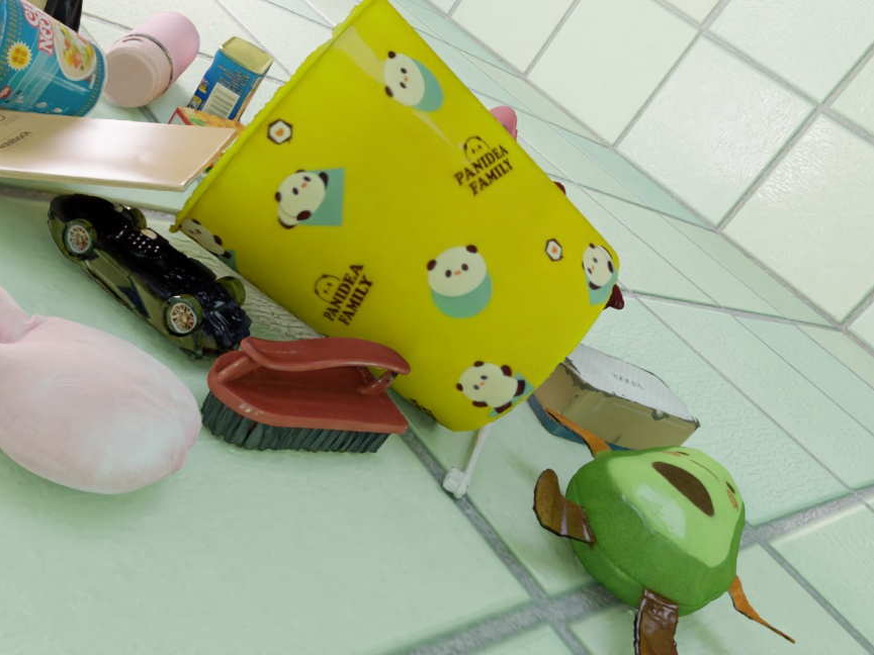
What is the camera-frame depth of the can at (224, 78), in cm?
97.3
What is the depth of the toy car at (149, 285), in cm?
60.8
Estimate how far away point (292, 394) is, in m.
0.541
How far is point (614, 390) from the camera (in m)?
0.835
